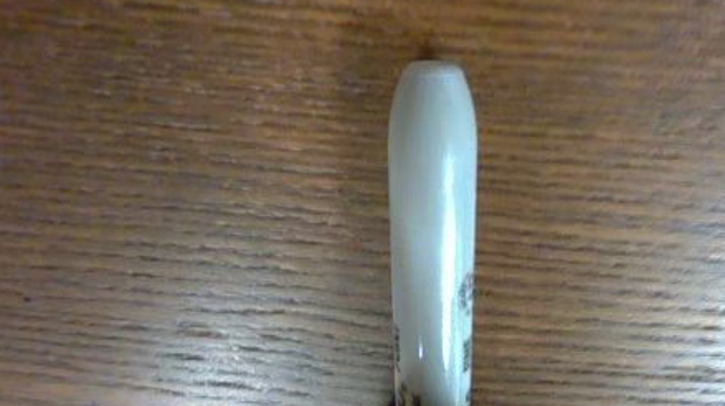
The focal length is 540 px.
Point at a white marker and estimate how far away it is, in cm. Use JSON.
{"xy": [431, 113], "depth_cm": 6.2}
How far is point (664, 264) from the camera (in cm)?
7.8
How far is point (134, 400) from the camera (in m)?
0.092
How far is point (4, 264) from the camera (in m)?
0.080
